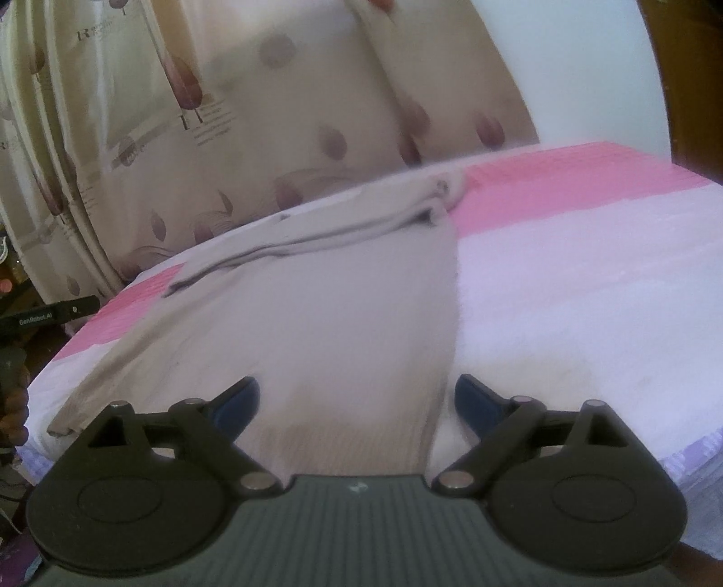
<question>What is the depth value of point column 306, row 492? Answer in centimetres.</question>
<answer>5.3 centimetres</answer>
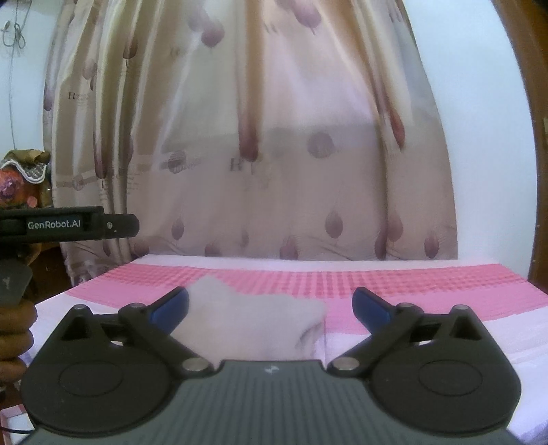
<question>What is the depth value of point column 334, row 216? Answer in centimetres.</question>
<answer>69.6 centimetres</answer>
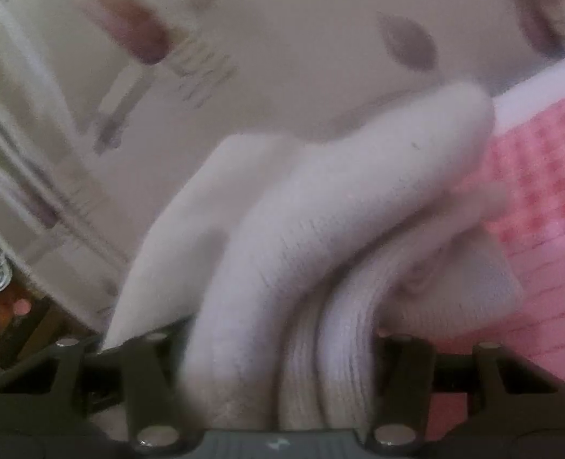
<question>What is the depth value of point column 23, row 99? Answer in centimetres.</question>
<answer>63.4 centimetres</answer>
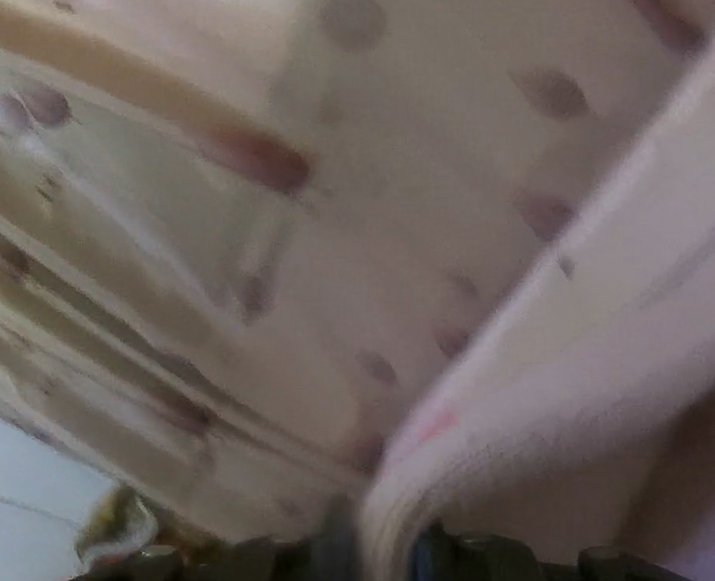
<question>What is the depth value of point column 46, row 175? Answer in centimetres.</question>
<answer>87.5 centimetres</answer>
